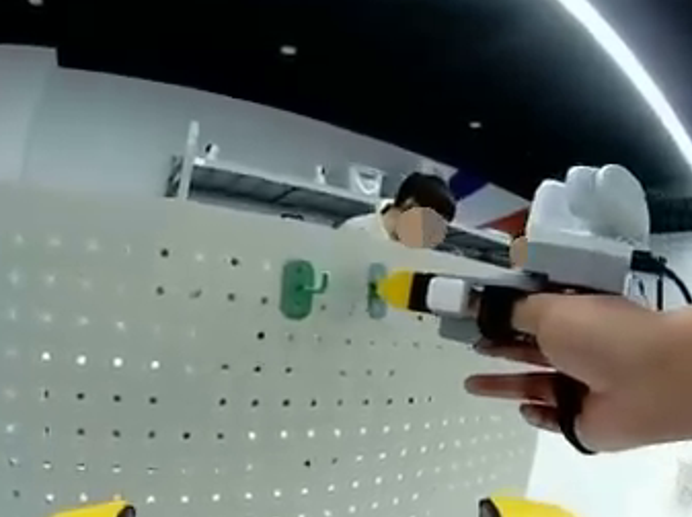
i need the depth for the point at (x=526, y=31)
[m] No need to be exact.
2.2 metres
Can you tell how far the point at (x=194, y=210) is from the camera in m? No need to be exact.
0.3 metres
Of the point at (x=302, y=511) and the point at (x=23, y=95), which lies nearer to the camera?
The point at (x=302, y=511)
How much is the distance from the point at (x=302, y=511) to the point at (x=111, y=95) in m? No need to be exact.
3.0 metres
